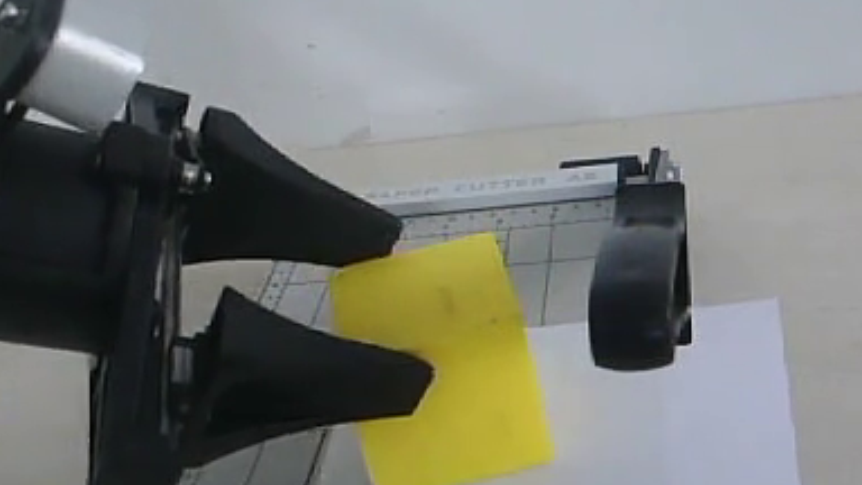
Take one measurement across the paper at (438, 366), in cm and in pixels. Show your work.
True span ≈ 8.1 cm
Edge pixels: (412, 252), (466, 484)
Span in the image = √((466 - 412)² + (484 - 252)²) = 238 px
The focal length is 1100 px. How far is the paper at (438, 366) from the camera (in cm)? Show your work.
Distance from the camera = focal length × true span / span in the image = 1100 × 8.1 / 238 = 37.4 cm
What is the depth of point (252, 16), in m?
0.645
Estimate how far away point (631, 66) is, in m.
0.643
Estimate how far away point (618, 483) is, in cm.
36.4
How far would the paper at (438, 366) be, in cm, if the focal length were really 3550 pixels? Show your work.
Distance from the camera = focal length × true span / span in the image = 3550 × 8.1 / 238 = 120.8 cm
